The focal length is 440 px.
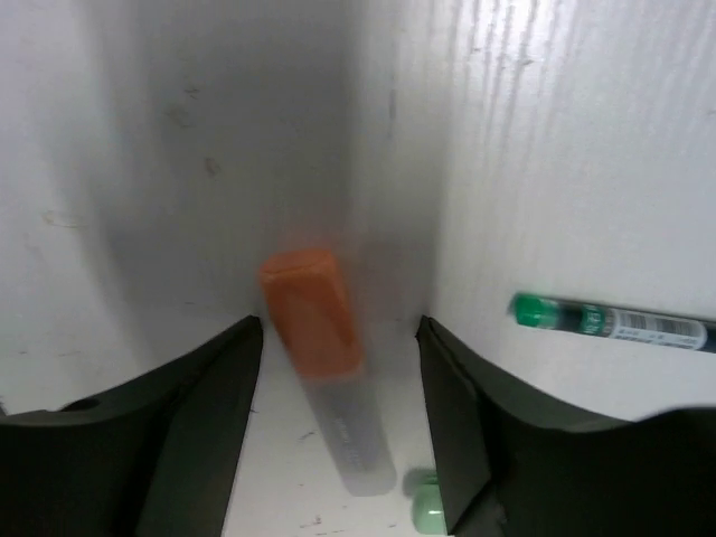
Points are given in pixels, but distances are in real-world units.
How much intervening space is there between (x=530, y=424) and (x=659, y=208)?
0.097 metres

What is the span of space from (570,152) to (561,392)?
92 millimetres

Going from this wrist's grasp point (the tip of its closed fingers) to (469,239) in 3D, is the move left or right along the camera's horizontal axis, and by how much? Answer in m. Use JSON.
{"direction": "right", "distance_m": 0.039}

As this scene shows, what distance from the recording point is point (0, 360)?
166 mm

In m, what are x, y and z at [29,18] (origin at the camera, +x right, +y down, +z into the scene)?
(-0.078, -0.061, 0.103)

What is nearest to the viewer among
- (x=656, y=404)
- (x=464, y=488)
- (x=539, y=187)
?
(x=464, y=488)

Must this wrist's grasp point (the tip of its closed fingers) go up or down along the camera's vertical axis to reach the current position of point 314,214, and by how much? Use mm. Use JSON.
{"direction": "up", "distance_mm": 34}

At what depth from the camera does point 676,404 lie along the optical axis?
0.538ft

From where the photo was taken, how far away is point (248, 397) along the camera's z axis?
129mm

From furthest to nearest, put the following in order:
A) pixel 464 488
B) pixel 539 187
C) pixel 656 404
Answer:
1. pixel 656 404
2. pixel 539 187
3. pixel 464 488

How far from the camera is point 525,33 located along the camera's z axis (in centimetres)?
10.0

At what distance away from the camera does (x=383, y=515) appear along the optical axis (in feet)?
0.699

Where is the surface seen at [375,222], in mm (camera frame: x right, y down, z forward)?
(5, -15, 128)

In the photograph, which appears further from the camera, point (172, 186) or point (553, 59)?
point (172, 186)

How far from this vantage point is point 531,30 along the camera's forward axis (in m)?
0.100

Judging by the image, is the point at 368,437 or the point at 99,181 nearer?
the point at 99,181

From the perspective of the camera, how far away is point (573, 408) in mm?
74

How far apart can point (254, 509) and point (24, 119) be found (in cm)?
19.0

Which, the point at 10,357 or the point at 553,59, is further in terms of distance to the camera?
the point at 10,357

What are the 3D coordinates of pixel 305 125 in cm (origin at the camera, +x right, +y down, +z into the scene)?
(-1.4, -3.9, 11.4)

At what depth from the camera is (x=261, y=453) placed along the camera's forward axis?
0.190 metres

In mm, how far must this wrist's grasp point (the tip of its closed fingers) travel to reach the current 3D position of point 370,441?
62

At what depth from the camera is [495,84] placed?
0.349 feet

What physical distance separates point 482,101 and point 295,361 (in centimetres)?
9.2

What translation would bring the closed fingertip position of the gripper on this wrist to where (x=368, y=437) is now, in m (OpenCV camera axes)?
(0.011, 0.050, 0.031)

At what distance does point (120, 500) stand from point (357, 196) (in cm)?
8.9
